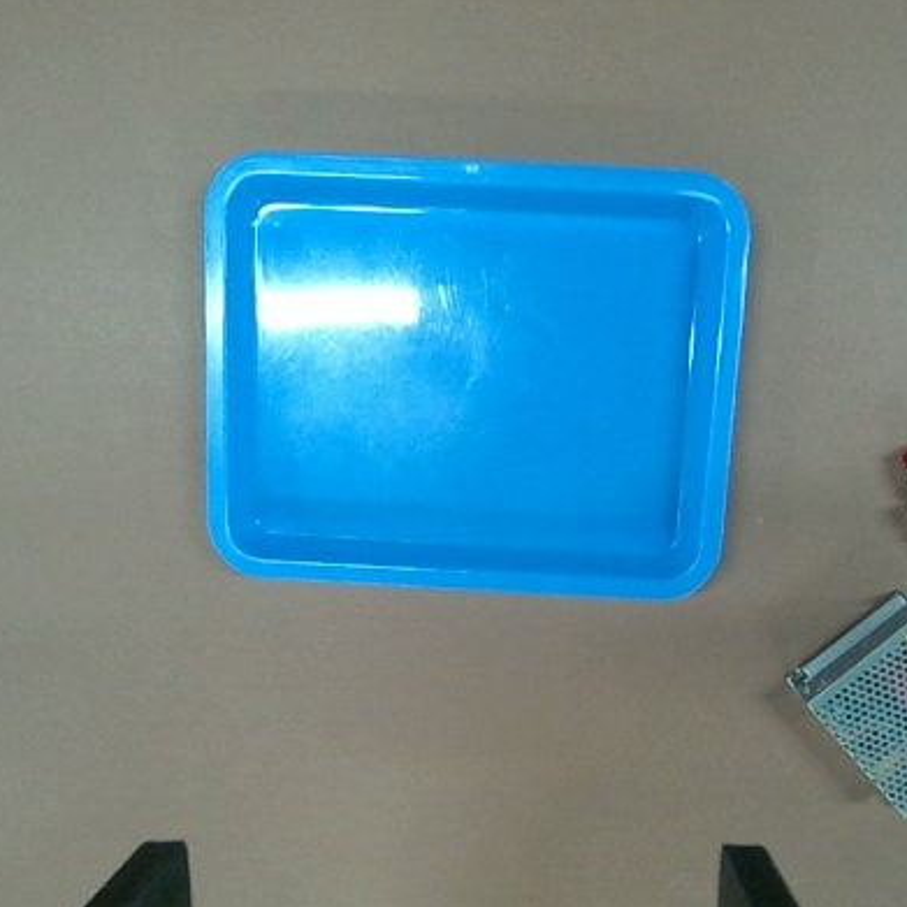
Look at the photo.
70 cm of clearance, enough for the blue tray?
yes
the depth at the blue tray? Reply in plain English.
58.9 cm.
